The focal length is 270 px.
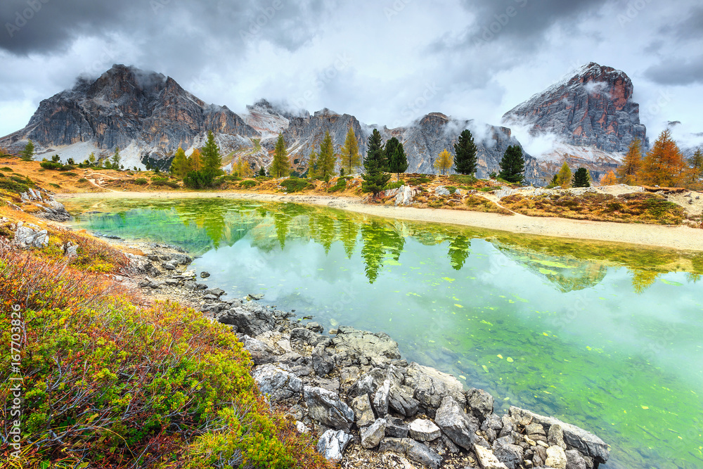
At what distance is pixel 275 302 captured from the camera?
10812mm

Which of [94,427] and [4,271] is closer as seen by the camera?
[94,427]

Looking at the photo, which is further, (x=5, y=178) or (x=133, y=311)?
(x=5, y=178)

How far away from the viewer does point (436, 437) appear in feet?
15.1

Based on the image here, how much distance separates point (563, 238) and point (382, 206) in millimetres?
26144

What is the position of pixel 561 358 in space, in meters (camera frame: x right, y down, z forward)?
(6.16, 3.63, 7.84)

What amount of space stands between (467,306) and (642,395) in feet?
16.9

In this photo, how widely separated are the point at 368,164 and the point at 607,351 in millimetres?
48928

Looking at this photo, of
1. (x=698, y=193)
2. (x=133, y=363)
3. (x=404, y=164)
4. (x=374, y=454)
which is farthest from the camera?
(x=404, y=164)

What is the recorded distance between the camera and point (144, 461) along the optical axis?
2.71 meters

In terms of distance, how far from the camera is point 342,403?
486 cm

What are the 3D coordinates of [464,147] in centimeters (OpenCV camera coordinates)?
(2616, -2021, 6194)

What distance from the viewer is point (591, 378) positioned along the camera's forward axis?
7.05m

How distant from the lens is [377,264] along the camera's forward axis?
16266mm

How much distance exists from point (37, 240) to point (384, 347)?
43.3 feet

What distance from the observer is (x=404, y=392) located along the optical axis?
5.45 meters

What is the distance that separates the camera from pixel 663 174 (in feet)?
129

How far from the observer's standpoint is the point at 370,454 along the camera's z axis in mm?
4277

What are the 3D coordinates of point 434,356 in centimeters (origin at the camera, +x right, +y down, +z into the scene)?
(241, 358, 781)

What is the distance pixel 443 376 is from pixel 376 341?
2116 mm

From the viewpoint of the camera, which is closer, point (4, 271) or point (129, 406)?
point (129, 406)

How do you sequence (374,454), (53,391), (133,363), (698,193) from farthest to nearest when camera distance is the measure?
(698,193), (374,454), (133,363), (53,391)

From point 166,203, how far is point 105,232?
3246cm
